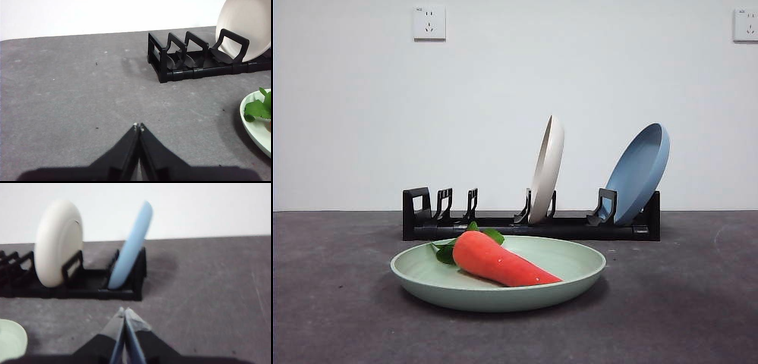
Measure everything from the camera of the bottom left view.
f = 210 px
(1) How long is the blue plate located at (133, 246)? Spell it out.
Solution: Eighteen centimetres.
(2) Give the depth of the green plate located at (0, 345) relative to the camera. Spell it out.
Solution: Thirty-six centimetres.
